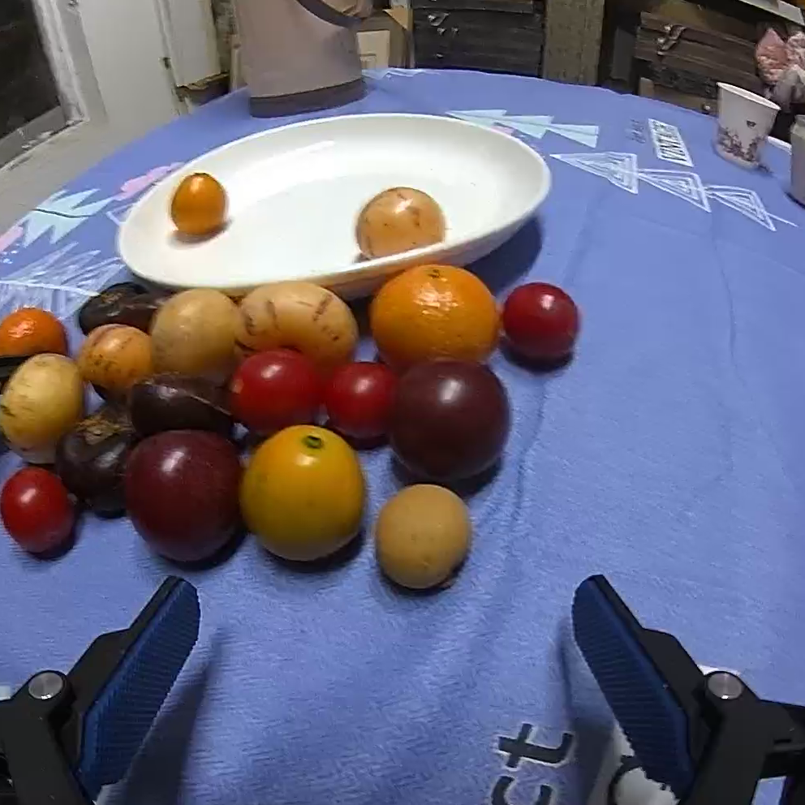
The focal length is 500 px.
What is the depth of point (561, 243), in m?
0.255
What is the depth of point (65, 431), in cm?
16.9
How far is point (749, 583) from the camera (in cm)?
12.5
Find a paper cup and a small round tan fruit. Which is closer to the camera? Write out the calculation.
Paper cup: pixel (746, 117), depth ≈ 31.9 cm
Small round tan fruit: pixel (421, 535), depth ≈ 12.9 cm
Compare the depths: 12.9 < 31.9
Closer: small round tan fruit
